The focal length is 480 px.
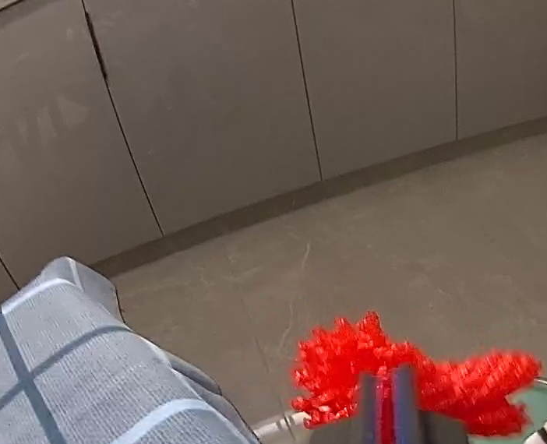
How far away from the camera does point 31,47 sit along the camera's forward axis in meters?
0.877

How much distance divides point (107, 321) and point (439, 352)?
2.194 ft

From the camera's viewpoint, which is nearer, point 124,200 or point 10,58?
point 10,58

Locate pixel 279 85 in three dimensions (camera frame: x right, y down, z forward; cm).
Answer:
(0.5, -31.3, 108.0)

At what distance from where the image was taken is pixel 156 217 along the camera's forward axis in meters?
1.175

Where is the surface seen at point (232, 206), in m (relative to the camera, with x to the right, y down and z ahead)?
(-0.104, -0.041, 1.219)

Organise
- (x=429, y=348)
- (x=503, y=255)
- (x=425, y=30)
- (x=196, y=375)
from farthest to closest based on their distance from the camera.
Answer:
(x=425, y=30), (x=503, y=255), (x=429, y=348), (x=196, y=375)

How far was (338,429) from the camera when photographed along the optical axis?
94 mm

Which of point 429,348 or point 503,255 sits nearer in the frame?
point 429,348

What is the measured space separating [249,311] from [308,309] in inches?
5.19

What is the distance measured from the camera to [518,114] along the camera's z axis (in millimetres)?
1286

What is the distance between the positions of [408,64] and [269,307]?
67.7cm

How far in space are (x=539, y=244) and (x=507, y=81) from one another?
0.515 m

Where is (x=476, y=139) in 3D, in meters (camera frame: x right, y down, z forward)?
(0.589, -0.253, 1.319)

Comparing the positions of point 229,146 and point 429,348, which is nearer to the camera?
point 429,348

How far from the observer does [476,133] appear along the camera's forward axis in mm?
1290

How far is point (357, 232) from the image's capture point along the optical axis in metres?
1.173

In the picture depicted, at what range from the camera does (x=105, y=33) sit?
2.996ft

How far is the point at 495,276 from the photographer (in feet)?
3.116

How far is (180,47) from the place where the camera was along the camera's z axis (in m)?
0.975

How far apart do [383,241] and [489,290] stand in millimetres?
288

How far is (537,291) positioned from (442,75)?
24.07 inches

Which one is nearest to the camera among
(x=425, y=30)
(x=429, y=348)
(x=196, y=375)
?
(x=196, y=375)
